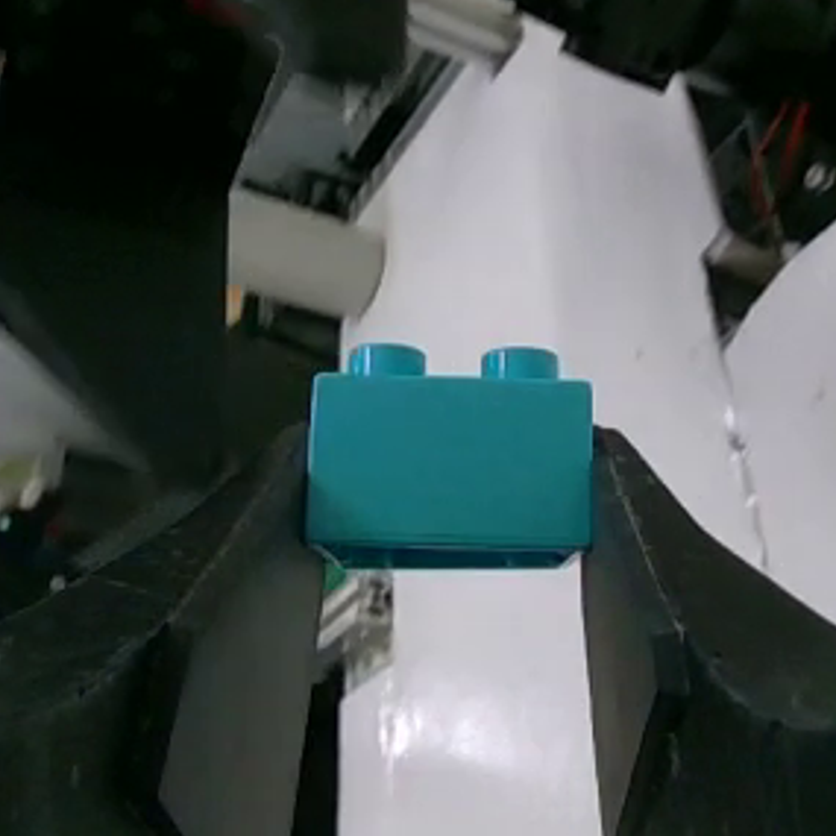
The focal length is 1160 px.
The estimated width of the teal lego is 2 cm.
Measured along its longest side, the teal lego is about 3 cm.
